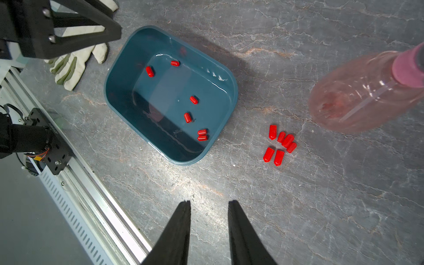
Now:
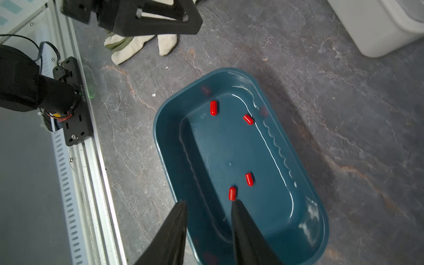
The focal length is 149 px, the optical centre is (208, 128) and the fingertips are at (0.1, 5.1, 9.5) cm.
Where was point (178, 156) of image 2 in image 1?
[141, 119]
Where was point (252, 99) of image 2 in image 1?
[171, 48]
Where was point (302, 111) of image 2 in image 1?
[206, 37]
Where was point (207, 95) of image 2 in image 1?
[141, 66]
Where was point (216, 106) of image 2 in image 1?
[151, 70]
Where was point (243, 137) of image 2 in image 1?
[178, 77]
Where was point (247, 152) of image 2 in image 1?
[185, 85]
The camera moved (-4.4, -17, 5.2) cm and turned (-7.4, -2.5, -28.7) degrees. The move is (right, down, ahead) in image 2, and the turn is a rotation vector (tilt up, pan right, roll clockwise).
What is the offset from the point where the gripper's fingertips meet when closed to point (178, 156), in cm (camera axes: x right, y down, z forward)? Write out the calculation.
In image 1: (141, 119)
Lens distortion: small
Corrected for the turn = (141, 119) rotated by (7.4, 2.5, 28.7) degrees = (164, 70)
Parallax in y = 70 - 156 = -86 px
Pixels from centre = 70 - 128 = -58 px
Depth = (focal length * move down - pixels from centre * move ahead) / parallax = (149 * (-17) - (-58) * 5.2) / (-86) = (-2533 - (-301.6)) / (-86) = -2231.4 / (-86) = 25.9 cm
Right of the camera: about -5.2 cm
Down from the camera: about 4.5 cm
Offset = (right, down, depth) - fingertips = (-5.2, 4.5, 25.9) - (0.1, 5.1, 9.5) = (-5.3, -0.6, 16.4) cm
If I closed now, would that point be between the fingertips? no
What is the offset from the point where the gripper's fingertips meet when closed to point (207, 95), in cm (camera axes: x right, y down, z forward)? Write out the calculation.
In image 1: (141, 66)
Lens distortion: small
Corrected for the turn = (141, 66) rotated by (7.4, 2.5, 28.7) degrees = (189, 18)
Parallax in y = 18 - 95 = -77 px
Pixels from centre = 18 - 128 = -110 px
Depth = (focal length * move down - pixels from centre * move ahead) / parallax = (149 * (-17) - (-110) * 5.2) / (-77) = (-2533 - (-572)) / (-77) = -1961 / (-77) = 25.5 cm
Right of the camera: about -0.2 cm
Down from the camera: about -5.3 cm
Offset = (right, down, depth) - fingertips = (-0.2, -5.3, 25.5) - (0.1, 5.1, 9.5) = (-0.3, -10.4, 16.0) cm
If I closed now, would that point be between the fingertips? no
